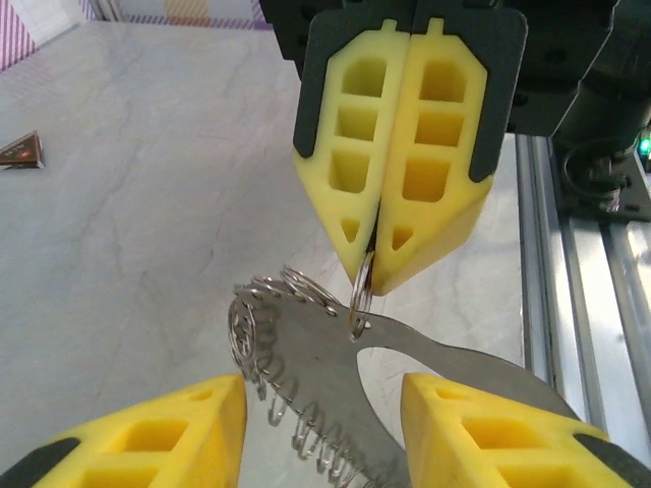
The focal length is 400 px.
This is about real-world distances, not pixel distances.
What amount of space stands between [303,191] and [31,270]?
23.5 cm

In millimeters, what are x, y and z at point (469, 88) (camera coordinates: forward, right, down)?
(92, 35, -36)

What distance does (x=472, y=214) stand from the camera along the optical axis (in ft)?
0.319

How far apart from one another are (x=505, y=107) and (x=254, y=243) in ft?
0.845

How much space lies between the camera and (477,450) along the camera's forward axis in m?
0.061

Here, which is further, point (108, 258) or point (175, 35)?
point (175, 35)

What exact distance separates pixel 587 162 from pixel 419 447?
1.193ft

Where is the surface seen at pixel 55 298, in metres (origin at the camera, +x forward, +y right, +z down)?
(0.301, -0.202, 0.040)

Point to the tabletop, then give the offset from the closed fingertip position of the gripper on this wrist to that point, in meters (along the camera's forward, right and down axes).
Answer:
(132, 203), offset (0.276, -0.174, -0.074)

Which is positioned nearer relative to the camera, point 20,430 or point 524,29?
point 524,29

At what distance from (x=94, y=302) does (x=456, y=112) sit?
11.64 inches

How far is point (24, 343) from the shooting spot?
10.90 inches

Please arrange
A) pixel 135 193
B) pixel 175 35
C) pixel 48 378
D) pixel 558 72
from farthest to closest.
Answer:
pixel 175 35 > pixel 135 193 > pixel 48 378 > pixel 558 72

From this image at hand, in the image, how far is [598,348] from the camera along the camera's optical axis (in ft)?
0.824

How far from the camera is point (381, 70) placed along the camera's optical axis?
10.0cm

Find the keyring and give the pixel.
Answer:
[362, 291]

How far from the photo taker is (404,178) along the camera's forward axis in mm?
97

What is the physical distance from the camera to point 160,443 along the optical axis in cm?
7.4

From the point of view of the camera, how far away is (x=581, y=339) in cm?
25.6
